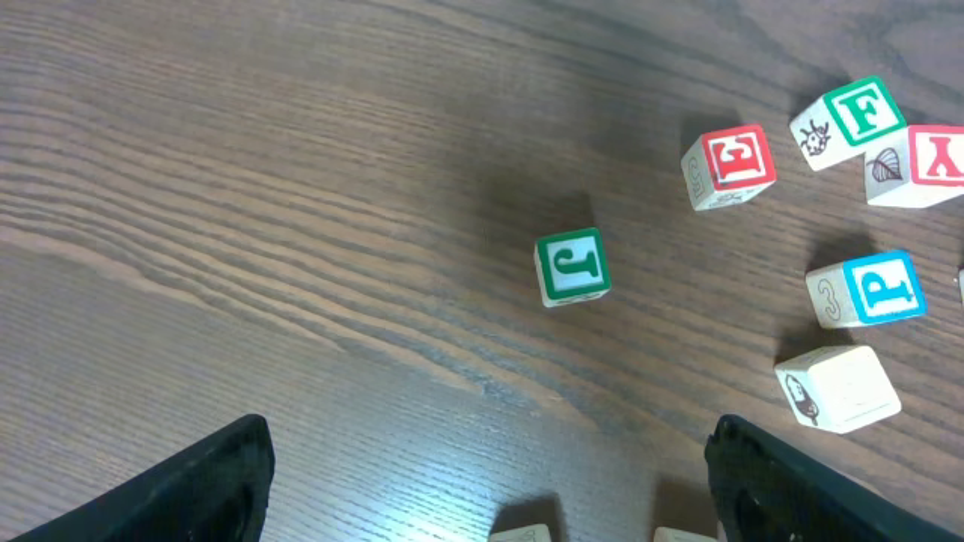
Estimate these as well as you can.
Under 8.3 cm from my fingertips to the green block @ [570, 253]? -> No
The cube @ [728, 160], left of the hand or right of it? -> right
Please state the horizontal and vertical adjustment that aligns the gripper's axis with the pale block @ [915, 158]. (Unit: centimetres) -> right by 20.1 and up by 2.0
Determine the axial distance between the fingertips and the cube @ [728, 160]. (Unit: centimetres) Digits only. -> 16.1
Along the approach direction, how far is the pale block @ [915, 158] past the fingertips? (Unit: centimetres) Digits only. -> 15.6
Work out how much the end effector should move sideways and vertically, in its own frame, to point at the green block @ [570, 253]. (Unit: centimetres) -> right by 4.0 and down by 2.1
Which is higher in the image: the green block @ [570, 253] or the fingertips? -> The green block @ [570, 253]
